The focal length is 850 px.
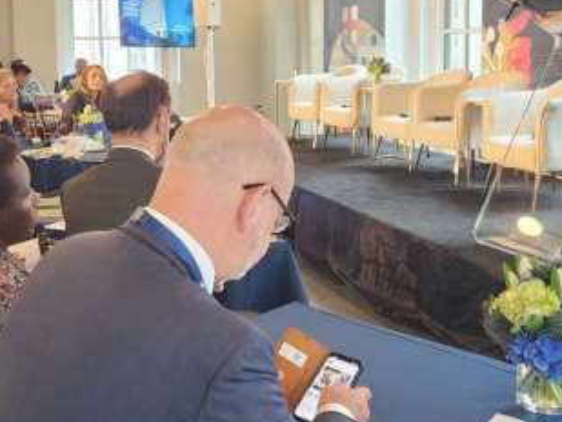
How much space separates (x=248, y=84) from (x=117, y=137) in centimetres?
962

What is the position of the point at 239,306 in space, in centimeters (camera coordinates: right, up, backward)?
(-15, -33, -297)

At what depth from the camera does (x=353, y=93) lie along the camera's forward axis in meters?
7.62

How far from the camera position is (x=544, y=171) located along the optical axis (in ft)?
16.2

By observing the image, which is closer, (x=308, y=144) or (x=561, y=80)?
(x=561, y=80)

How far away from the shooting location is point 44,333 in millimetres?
1100

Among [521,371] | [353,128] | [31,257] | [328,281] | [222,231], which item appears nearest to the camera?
[222,231]

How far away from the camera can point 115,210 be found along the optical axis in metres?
2.67

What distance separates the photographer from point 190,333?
102 cm

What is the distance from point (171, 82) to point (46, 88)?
1.81m

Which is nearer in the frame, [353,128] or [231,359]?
[231,359]

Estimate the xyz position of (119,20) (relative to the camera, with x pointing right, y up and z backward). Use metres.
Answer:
(-2.39, 2.80, -12.24)

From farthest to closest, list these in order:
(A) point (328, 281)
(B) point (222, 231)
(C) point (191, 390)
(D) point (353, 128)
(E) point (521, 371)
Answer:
1. (D) point (353, 128)
2. (A) point (328, 281)
3. (E) point (521, 371)
4. (B) point (222, 231)
5. (C) point (191, 390)

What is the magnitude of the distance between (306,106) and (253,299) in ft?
19.0

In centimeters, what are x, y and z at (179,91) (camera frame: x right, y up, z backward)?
(-149, 174, -1228)

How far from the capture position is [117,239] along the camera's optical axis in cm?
115

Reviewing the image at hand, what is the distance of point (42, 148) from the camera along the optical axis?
5553 mm

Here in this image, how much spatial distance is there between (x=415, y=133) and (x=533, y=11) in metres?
3.23

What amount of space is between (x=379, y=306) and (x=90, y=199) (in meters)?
2.49

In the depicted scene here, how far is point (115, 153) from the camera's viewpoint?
2.82 m

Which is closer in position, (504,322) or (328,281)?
(504,322)

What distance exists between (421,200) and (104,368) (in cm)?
447

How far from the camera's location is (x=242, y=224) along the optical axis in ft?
3.99
